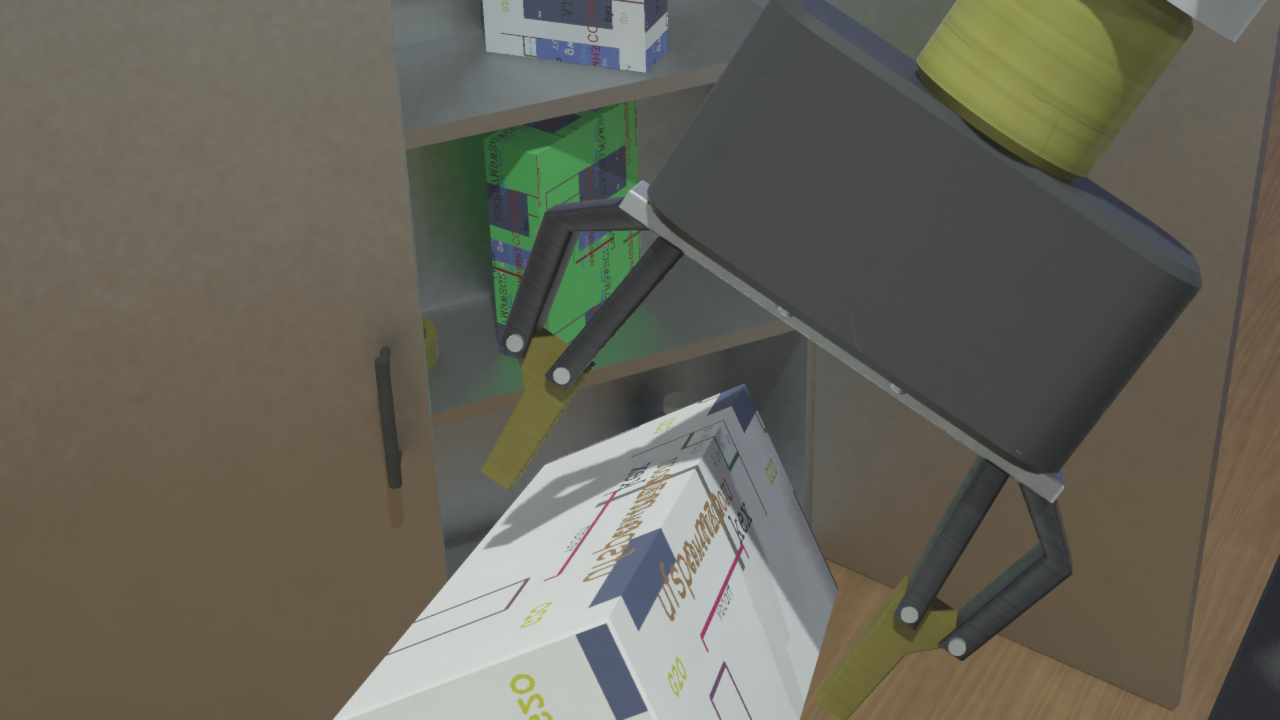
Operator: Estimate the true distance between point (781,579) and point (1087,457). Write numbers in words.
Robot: Forty-nine inches.
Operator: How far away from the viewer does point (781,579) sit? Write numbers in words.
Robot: Twenty-two inches.
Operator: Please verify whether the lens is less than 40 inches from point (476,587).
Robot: Yes.
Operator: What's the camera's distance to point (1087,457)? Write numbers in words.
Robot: Sixty-nine inches.
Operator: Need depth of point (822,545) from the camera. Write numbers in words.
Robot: Eighty inches.
